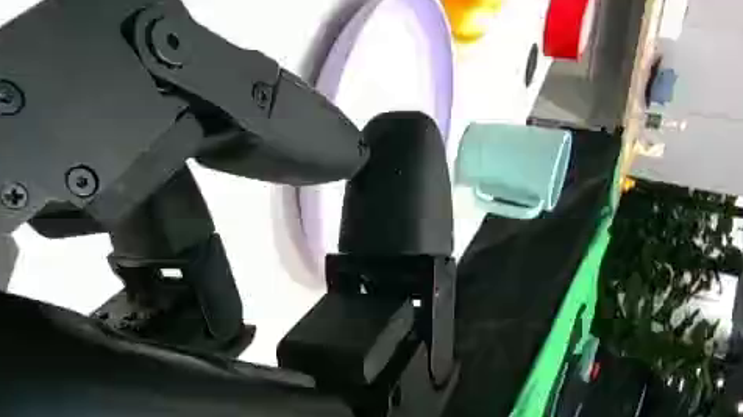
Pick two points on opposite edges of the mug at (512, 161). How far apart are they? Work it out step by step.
Real size: about 8.9 cm
Endpoints: (506, 218), (516, 126)
Size in pixels = sqrt((516 - 506)^2 + (218 - 126)^2) = 93 px
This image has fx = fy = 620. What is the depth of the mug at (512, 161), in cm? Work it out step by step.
Depth = focal length * real size / size in pixels = 620 * 8.9 / 93 = 59.3 cm
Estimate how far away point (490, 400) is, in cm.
92.2
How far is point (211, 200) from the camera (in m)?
0.273
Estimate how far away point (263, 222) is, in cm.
31.7
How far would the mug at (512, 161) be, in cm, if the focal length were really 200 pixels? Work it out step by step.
Depth = focal length * real size / size in pixels = 200 * 8.9 / 93 = 19.1 cm
